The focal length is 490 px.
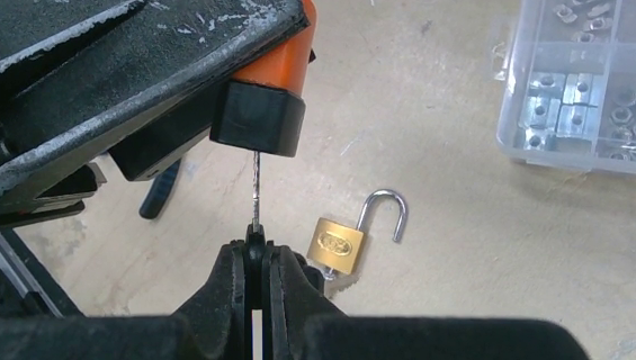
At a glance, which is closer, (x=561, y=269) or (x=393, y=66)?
(x=561, y=269)

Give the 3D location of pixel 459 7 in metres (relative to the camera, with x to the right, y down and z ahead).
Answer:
(0.102, -0.126, 0.360)

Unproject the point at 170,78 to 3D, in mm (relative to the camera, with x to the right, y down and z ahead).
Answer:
(-33, -23, 105)

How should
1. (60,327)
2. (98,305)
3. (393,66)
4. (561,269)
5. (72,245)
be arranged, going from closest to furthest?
(60,327), (561,269), (393,66), (98,305), (72,245)

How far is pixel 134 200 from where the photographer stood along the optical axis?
1.517 feet

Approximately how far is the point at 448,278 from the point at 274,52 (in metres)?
0.251

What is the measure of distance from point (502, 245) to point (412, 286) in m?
0.062

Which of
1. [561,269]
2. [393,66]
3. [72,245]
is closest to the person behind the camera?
[561,269]

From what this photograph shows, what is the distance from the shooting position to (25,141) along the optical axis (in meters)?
0.106

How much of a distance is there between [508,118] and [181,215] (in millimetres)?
280

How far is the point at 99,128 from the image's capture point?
9.9 centimetres

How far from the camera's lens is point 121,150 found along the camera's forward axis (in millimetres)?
162

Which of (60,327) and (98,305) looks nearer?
(60,327)

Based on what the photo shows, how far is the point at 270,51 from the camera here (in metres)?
0.115

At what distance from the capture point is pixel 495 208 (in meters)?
0.325

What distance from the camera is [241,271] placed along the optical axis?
4.24 inches

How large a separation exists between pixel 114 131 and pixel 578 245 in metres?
0.283

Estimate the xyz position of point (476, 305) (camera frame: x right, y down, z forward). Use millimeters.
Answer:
(97, 77, 319)

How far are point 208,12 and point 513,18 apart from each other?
0.292m

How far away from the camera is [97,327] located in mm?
33

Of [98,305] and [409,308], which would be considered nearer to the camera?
[409,308]

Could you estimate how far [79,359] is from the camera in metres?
0.031

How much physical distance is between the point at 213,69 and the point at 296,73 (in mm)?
22
